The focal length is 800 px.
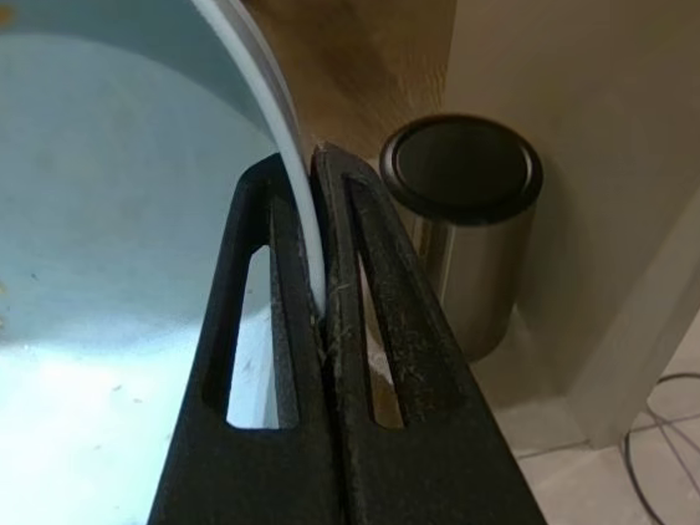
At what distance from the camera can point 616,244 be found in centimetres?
98.7

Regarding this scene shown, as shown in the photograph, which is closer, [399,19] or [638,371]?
[638,371]

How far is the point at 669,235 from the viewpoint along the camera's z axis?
885 millimetres

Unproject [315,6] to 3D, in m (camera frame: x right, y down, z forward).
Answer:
(-0.084, -0.607, 1.881)

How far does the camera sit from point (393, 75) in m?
1.71

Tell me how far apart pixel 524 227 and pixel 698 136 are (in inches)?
11.10

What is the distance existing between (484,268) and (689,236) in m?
0.27

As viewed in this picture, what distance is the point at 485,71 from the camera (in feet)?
4.01

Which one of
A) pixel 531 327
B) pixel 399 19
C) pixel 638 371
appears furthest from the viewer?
pixel 399 19

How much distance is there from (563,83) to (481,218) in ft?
0.64

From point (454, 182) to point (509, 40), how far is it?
0.24 m

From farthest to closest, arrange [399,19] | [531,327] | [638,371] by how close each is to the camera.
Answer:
[399,19] → [531,327] → [638,371]

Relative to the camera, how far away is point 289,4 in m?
1.89

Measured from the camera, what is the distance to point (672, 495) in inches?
44.42

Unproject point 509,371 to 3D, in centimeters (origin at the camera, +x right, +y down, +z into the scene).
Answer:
(22.8, 15.8, 123.2)

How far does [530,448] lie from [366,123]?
2.385 feet

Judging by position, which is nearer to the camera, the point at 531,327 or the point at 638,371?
the point at 638,371

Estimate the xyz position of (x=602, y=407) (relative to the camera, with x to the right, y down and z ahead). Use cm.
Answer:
(32.7, 18.9, 112.3)

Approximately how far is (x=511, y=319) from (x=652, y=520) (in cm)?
33.0

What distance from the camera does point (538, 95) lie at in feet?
3.56

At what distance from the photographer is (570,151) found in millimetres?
1038

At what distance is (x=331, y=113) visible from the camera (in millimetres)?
1629
